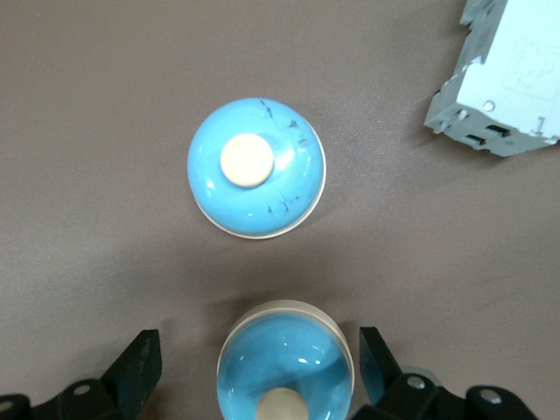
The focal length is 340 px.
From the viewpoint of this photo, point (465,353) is 16.2 cm away.
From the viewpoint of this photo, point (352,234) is 16.4 cm away.
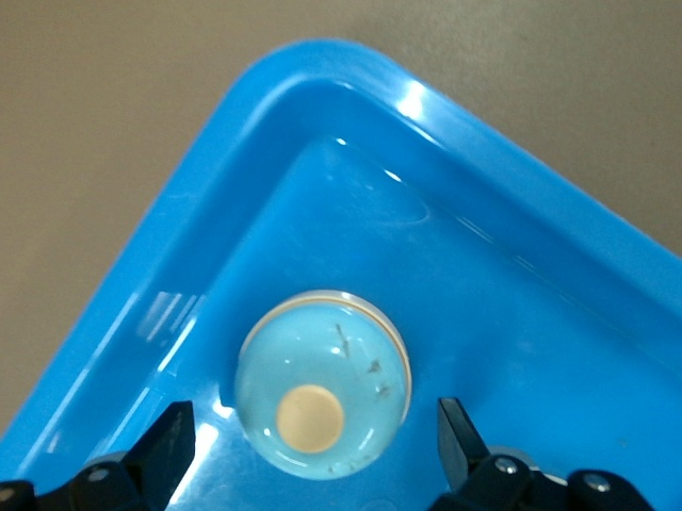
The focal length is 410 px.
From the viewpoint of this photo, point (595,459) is 15.8 cm away.
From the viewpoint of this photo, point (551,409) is 15.9 cm away.
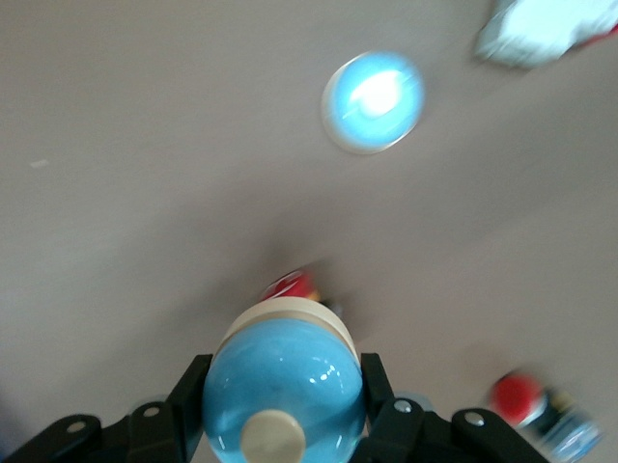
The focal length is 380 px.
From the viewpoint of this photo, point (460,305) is 30.1 cm away.
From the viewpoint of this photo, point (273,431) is 10.9 cm away.
